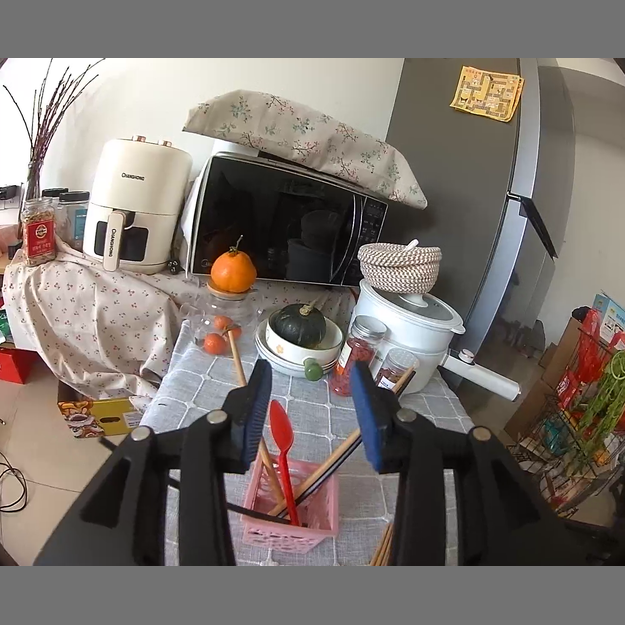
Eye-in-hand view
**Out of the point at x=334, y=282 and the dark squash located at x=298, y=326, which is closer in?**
the dark squash located at x=298, y=326

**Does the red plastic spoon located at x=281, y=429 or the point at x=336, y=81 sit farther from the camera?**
the point at x=336, y=81

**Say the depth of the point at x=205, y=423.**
approximately 0.073m

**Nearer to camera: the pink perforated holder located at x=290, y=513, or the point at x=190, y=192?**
the pink perforated holder located at x=290, y=513

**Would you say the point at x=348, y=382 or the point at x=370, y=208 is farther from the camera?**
the point at x=370, y=208

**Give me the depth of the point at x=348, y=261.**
approximately 0.637m

